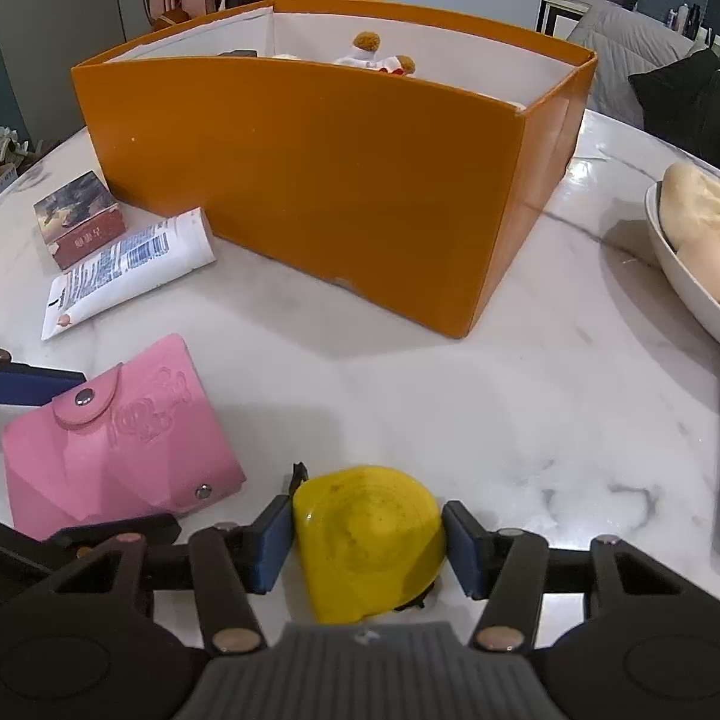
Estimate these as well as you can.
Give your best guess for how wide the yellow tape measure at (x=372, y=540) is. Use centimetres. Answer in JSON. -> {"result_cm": 4.4}
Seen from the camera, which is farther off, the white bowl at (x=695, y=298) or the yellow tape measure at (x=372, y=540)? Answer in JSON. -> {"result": "white bowl"}
